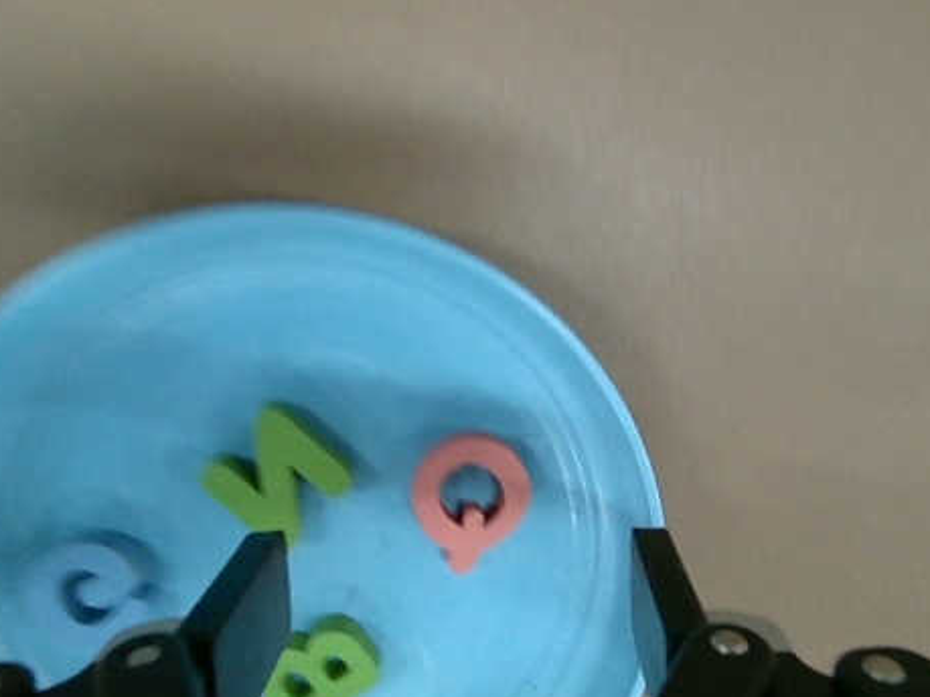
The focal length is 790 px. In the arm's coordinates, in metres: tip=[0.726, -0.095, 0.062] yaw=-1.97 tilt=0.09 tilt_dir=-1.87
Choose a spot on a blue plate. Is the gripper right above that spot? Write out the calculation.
Blue plate: at (69, 424)
Where the gripper would land: (450, 474)
Offset right in the image ≈ -0.099 m
Offset up in the image ≈ 0.017 m
Image right, in the arm's axes = (cos(yaw), sin(yaw)) = (cos(-1.97), sin(-1.97)) = (-0.389, -0.921)
Image up, in the arm's axes = (-sin(yaw), cos(yaw)) = (0.921, -0.389)
Move = offset right · image right + offset up · image up = -0.099 · (-0.389, -0.921) + 0.017 · (0.921, -0.389) = (0.054, 0.085) m
Goal = tip + move = (0.726, -0.095) + (0.054, 0.085) = (0.780, -0.010) m
Length of the move = √(0.054² + 0.085²) = 0.101 m
Lined up (within 0.02 m)? 0.101 ≥ 0.02, so no
